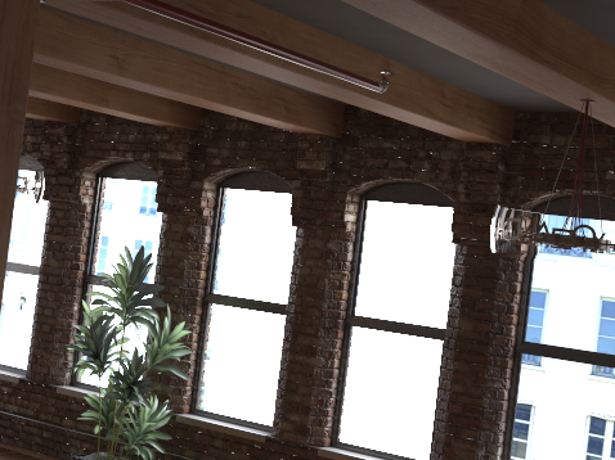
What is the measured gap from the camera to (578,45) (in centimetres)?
523

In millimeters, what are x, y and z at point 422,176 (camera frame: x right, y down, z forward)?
(867, -402, 8556)

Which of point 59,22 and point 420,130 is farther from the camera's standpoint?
point 420,130

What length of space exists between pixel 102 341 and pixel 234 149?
6.31 feet

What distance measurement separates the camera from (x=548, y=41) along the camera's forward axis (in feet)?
16.3

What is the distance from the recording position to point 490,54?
4.79 meters

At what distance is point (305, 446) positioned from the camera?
8995mm

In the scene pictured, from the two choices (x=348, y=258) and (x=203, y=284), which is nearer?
(x=348, y=258)

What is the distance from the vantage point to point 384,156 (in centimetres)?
877

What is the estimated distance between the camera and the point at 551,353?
26.5ft

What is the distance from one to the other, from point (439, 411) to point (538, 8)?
4256 millimetres

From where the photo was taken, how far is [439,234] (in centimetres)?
870

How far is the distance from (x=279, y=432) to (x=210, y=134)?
2591mm

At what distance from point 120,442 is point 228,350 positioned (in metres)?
1.33

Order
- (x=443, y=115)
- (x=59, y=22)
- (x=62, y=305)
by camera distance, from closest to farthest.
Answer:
(x=59, y=22) < (x=443, y=115) < (x=62, y=305)

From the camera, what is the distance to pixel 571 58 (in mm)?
5186

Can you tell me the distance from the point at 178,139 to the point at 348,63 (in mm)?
3646

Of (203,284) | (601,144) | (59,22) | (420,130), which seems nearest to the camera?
(59,22)

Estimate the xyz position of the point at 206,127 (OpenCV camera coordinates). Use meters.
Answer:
(-0.86, -0.88, 9.78)

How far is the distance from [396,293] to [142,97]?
8.51 ft

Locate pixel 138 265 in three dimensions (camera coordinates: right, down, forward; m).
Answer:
(-1.36, 0.28, 9.20)

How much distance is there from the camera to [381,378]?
8.85 meters

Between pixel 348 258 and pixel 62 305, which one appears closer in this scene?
pixel 348 258
